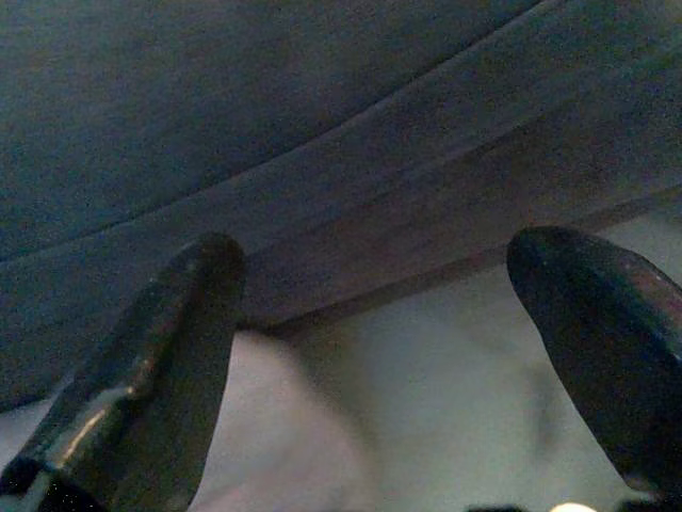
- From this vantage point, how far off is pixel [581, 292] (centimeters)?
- Around 7.3 centimeters.
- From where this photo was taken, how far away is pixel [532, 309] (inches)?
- The depth is 3.7 inches.
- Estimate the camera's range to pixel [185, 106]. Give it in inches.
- I'd estimate 5.8 inches.
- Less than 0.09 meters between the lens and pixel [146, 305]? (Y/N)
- Y.
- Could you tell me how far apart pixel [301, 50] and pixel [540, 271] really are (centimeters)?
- They're about 10.3 centimeters apart.
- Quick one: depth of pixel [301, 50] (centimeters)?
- It's about 14.0 centimeters away.
